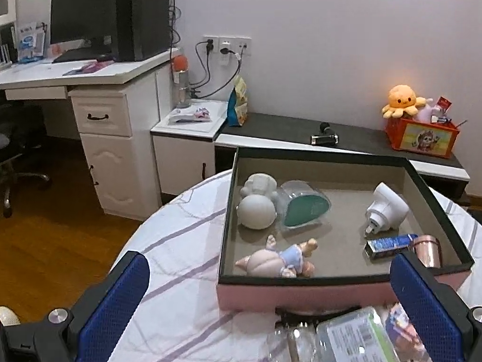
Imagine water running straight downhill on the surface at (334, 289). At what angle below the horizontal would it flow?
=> 85°
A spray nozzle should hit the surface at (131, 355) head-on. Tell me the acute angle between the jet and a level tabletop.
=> 90°
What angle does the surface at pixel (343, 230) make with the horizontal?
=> 2°
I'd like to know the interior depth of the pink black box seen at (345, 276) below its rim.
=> 5.1 centimeters
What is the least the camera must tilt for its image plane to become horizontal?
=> 54°
